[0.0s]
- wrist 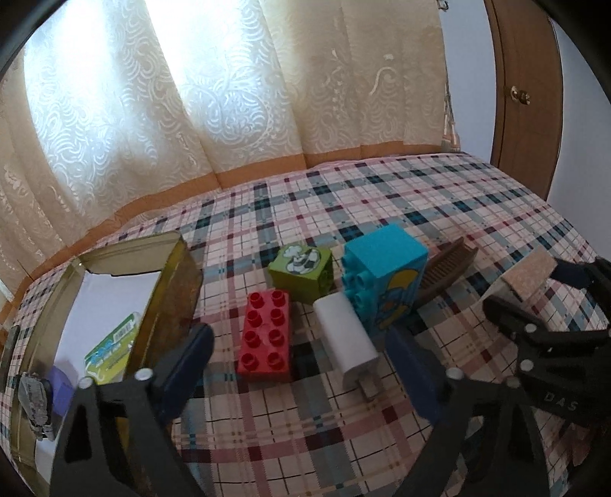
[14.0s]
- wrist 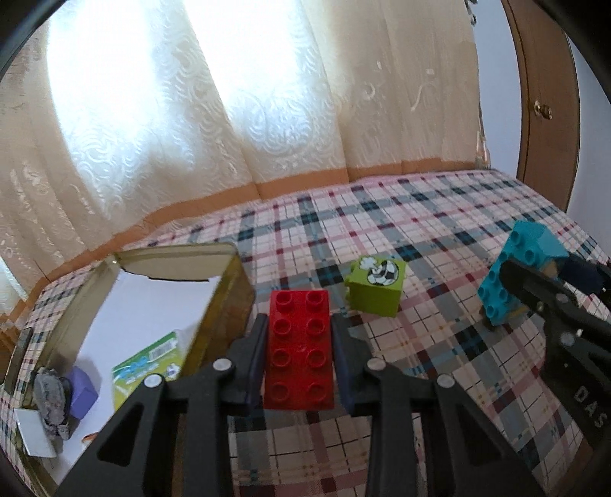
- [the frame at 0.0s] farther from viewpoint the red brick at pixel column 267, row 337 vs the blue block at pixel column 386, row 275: The red brick
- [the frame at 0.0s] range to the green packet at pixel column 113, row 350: 0.123 m
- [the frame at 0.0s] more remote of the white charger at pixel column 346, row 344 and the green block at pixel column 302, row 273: The green block
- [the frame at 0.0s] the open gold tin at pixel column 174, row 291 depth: 0.161 m
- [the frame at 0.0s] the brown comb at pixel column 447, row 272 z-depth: 0.159 m
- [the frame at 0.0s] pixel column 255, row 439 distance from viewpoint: 0.108 m
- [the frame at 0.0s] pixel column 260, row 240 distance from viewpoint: 0.246 m
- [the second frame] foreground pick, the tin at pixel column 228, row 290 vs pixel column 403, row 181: The tin at pixel column 228, row 290
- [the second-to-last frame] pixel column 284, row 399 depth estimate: 0.126 m
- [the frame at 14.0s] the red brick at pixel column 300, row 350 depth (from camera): 0.100 m
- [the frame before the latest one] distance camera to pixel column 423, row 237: 0.213 m
